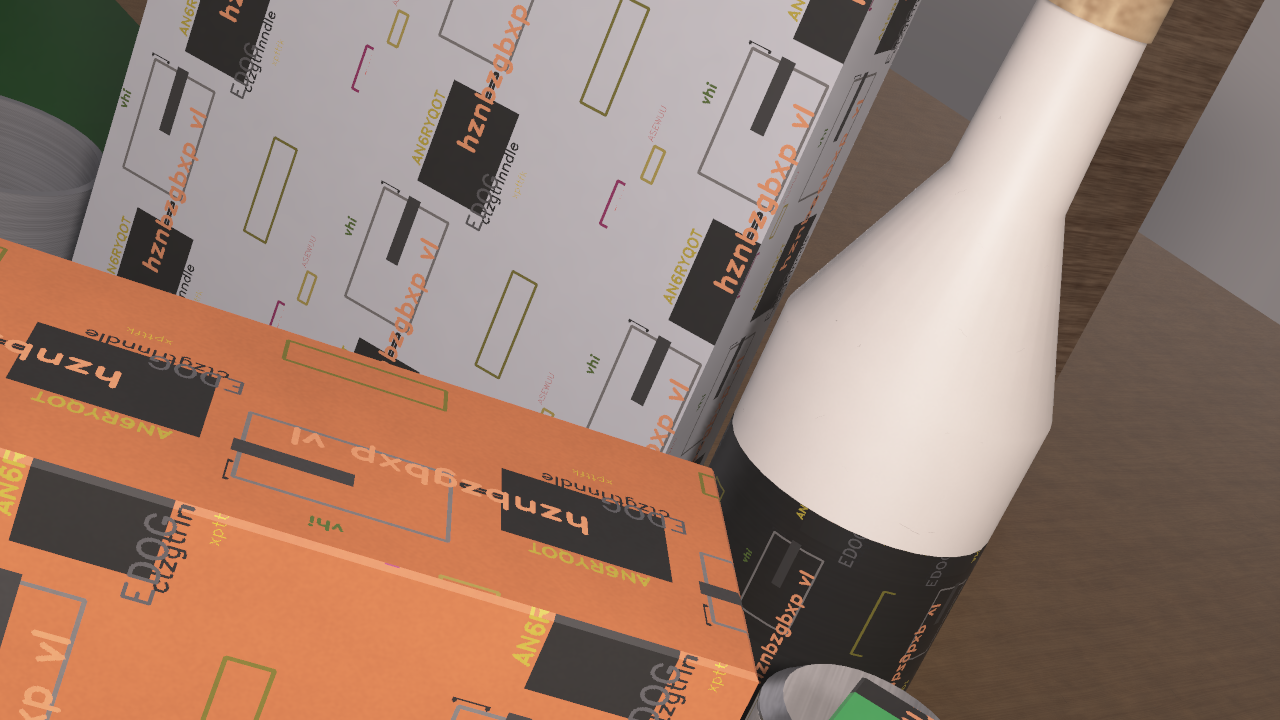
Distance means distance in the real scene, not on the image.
The spot at <151, 453> and the spot at <910, 407> are 239 mm apart.
Seen from the camera, of the spot at <1011, 506> and the spot at <916, 474> the further one is the spot at <1011, 506>.
Of the spot at <758, 331> and the spot at <910, 407>, the camera is farther from the spot at <758, 331>.
Taking depth into account, the spot at <1011, 506> and the spot at <758, 331> are 2601 mm apart.
In terms of distance to the camera, between the spot at <178, 551> and the spot at <264, 206> the larger belongs to the spot at <264, 206>.
The camera depth at the spot at <151, 453> is 234 mm.
A straight line from the spot at <264, 206> to the spot at <916, 474> would be 212 mm long.
